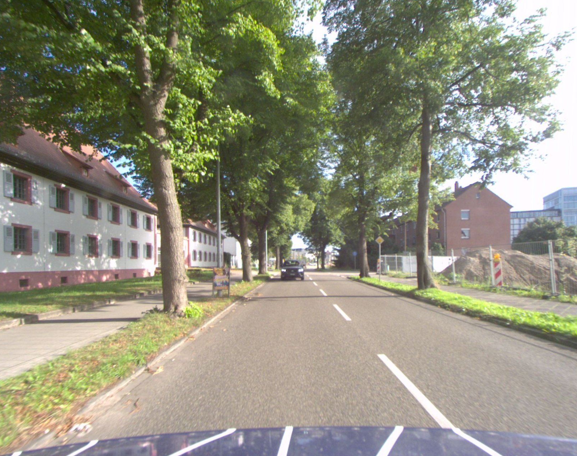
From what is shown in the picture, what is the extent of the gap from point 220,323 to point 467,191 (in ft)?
159

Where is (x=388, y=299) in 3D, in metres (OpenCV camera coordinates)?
(4.14, 2.96, 13.11)

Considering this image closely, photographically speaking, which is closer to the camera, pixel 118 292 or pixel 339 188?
pixel 118 292

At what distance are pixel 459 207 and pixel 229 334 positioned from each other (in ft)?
158

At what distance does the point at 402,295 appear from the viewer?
563 inches

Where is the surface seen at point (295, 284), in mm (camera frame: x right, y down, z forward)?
(514, 3832, 21459)

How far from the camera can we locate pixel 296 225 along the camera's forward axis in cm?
5844

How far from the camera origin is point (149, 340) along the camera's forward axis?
6146 mm

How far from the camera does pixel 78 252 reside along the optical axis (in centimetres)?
2298

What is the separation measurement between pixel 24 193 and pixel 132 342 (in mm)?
18163

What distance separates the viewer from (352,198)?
2347cm

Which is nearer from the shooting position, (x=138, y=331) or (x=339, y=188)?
(x=138, y=331)

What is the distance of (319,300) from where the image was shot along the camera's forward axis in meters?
12.9

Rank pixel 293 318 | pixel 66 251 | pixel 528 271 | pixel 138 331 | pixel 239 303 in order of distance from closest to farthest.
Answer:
1. pixel 138 331
2. pixel 293 318
3. pixel 239 303
4. pixel 66 251
5. pixel 528 271

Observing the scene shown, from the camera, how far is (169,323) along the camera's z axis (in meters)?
7.30

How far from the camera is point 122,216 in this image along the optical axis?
29229mm

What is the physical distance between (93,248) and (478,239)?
4784cm

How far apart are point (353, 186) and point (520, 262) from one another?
14746 mm

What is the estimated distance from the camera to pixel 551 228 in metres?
63.6

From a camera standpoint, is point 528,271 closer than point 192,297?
No

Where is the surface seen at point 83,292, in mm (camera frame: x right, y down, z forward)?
(-9102, 2893, 14253)

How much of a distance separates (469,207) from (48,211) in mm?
49195

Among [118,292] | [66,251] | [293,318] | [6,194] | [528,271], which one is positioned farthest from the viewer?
[528,271]
